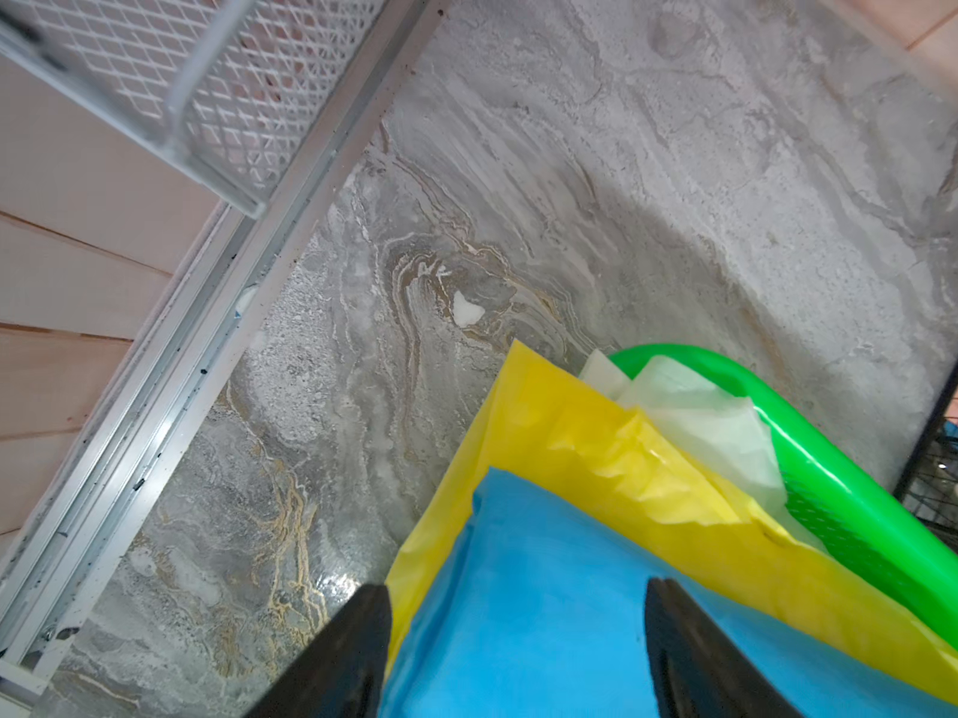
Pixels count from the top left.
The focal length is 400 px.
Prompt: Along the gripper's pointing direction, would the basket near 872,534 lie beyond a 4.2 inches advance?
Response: no

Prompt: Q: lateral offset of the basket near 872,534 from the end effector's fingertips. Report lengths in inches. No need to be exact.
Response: 6 inches to the right

